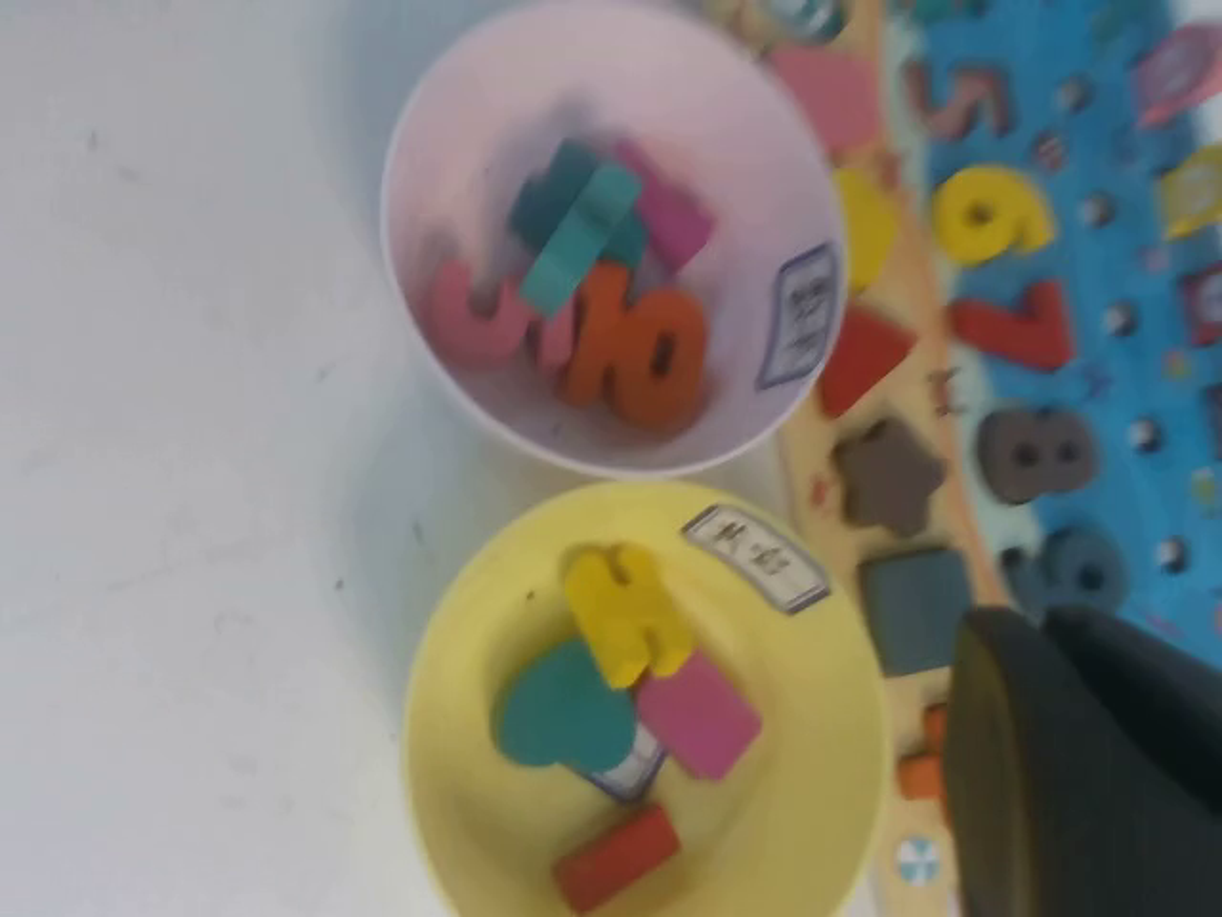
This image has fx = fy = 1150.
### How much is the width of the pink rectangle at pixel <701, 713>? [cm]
Approx. 2.9 centimetres.

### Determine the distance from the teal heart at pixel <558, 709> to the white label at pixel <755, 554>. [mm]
Approx. 65 millimetres.

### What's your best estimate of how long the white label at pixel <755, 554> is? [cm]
Approx. 3.9 centimetres.

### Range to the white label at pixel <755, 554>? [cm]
Approx. 30.0 centimetres.

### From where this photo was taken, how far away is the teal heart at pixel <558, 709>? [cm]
Approx. 29.6 centimetres.

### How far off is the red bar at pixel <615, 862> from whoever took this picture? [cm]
Approx. 29.4 centimetres.

